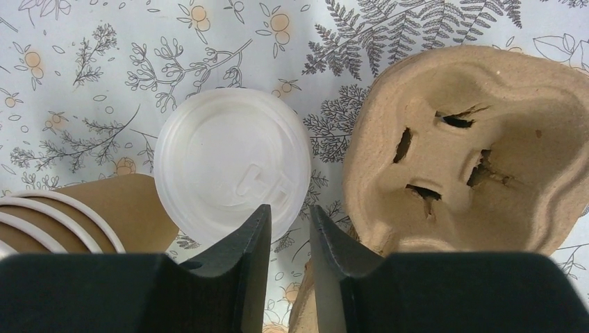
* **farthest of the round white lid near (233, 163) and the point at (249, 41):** the point at (249, 41)
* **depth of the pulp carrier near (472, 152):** 17 cm
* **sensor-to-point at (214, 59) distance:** 21 cm
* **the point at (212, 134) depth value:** 18 cm
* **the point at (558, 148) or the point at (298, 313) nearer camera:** the point at (558, 148)
